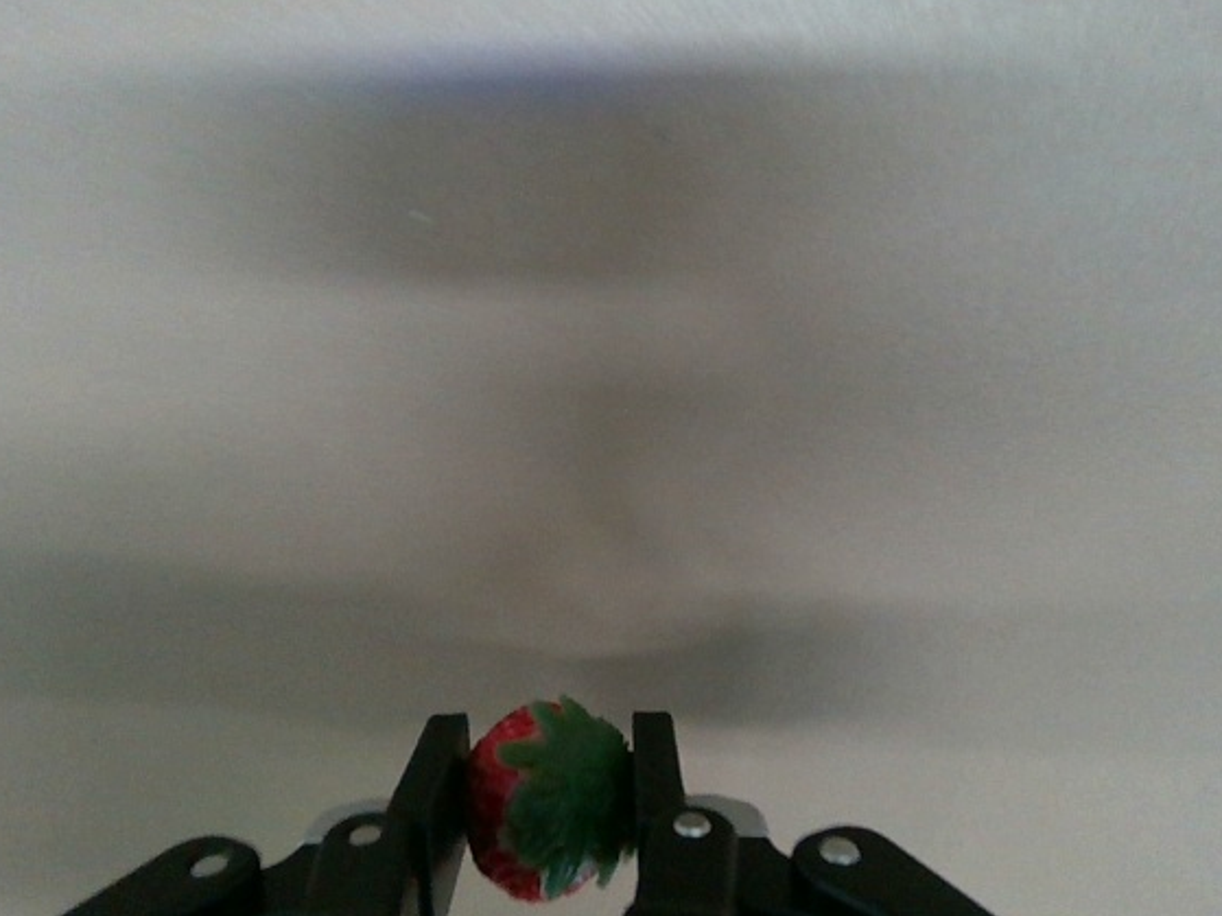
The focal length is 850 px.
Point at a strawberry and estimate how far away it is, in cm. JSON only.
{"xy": [551, 801], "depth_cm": 13.1}
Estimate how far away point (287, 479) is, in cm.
15.3
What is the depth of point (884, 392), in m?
0.138
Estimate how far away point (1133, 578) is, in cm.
14.9
